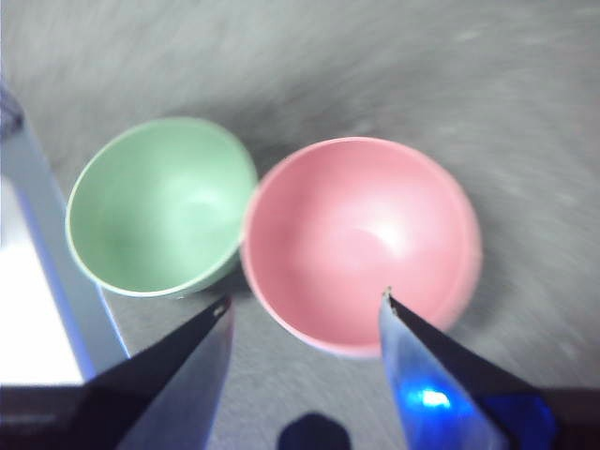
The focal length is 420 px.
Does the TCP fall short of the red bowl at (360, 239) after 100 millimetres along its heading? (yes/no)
Yes
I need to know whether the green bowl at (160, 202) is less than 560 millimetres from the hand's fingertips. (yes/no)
Yes
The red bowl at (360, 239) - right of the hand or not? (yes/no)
Yes
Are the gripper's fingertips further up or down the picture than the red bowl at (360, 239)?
Down
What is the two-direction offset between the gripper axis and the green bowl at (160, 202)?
Left 135 millimetres, then down 52 millimetres
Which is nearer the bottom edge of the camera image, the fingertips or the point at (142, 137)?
The fingertips
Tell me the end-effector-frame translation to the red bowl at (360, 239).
Right 44 millimetres, then down 65 millimetres, then forward 203 millimetres
